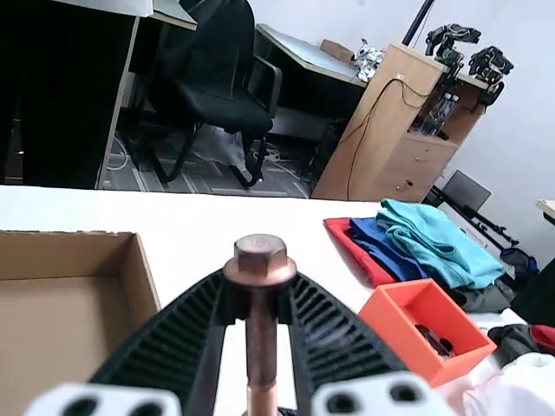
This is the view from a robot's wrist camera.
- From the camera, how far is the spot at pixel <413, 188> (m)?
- 2.06 metres.
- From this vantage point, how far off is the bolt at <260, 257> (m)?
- 0.11 metres.
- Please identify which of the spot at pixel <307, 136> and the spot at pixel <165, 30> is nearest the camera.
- The spot at pixel <165, 30>.
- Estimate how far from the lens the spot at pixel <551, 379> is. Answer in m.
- 0.39 metres.
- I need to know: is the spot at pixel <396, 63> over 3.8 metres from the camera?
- No.
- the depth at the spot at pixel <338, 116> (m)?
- 2.29 metres.
